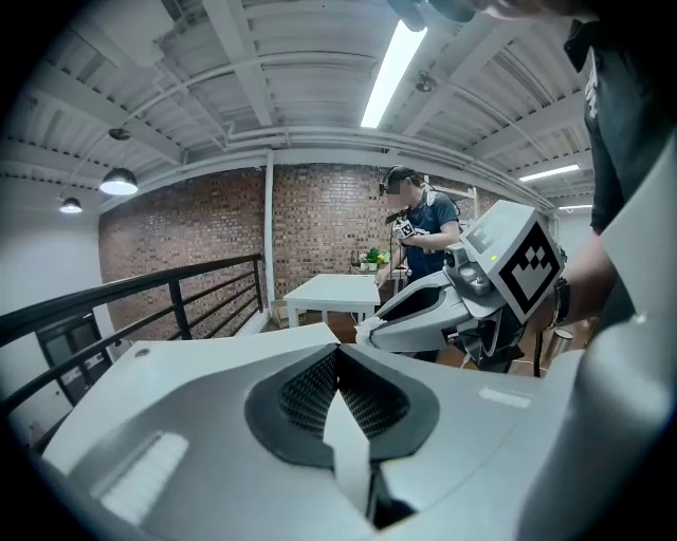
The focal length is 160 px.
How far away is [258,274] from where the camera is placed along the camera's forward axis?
2.342m

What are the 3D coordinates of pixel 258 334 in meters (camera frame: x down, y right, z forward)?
(0.250, -0.311, 0.539)

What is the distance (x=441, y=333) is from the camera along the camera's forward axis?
0.394 ft

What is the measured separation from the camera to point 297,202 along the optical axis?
7.522 feet

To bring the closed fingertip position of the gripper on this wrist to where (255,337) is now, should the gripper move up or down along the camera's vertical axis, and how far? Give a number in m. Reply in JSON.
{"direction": "down", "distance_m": 0.201}

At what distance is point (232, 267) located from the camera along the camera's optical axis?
2291 millimetres

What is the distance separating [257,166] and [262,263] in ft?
5.089

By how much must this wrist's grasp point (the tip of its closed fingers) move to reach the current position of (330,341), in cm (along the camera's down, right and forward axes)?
(19.9, -4.4, 40.8)

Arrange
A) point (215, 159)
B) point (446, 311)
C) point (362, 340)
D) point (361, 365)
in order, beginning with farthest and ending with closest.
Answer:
point (215, 159) → point (362, 340) → point (446, 311) → point (361, 365)

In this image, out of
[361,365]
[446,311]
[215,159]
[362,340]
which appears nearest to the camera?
[361,365]

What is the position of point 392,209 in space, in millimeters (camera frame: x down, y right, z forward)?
(-969, 854, 2482)

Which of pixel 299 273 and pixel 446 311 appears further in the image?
pixel 299 273

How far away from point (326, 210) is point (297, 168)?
82.6cm

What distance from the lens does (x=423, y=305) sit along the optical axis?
180 millimetres

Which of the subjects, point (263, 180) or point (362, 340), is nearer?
point (362, 340)

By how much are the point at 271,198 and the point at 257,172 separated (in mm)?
578

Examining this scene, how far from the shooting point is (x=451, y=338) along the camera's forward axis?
12.3 cm

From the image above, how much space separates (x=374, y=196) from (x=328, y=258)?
1256mm

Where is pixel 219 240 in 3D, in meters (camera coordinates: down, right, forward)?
(-0.451, -1.958, 2.195)

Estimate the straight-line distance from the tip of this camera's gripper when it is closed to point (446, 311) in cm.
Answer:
8.5

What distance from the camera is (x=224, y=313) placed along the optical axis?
2.354 metres

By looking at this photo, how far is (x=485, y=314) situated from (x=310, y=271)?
2.435 metres

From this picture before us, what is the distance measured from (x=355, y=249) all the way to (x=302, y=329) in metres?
2.014

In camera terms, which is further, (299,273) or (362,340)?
(299,273)

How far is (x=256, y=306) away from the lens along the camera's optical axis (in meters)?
2.356

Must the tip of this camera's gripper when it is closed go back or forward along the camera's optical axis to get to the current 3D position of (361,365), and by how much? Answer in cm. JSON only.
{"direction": "back", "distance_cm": 3.1}

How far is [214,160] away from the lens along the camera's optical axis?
184.1 centimetres
